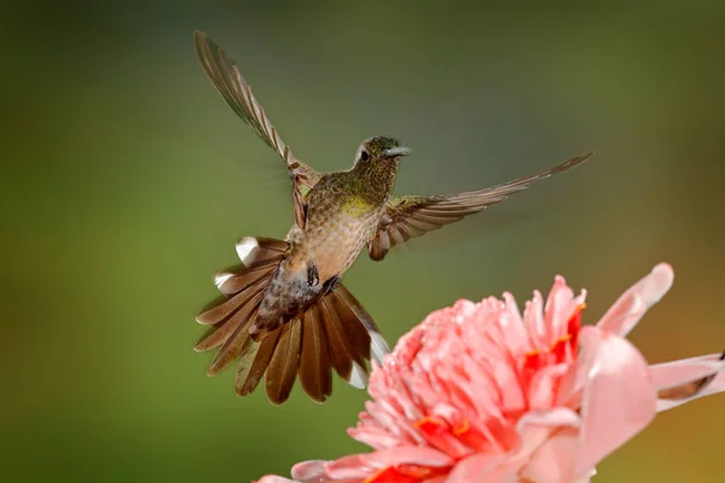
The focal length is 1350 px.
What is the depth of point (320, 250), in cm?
33.5
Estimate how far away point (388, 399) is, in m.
0.267
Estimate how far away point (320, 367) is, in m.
0.347
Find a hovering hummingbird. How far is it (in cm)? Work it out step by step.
Location: (314, 256)
Endpoints: (245, 394), (376, 137)
Apparent size = √((376 - 245)² + (394 - 137)²) = 288 px
Actual size ≈ 7.3 cm
Depth = focal length · actual size / apparent size = 1350 · 7.3 / 288 = 34.2 cm
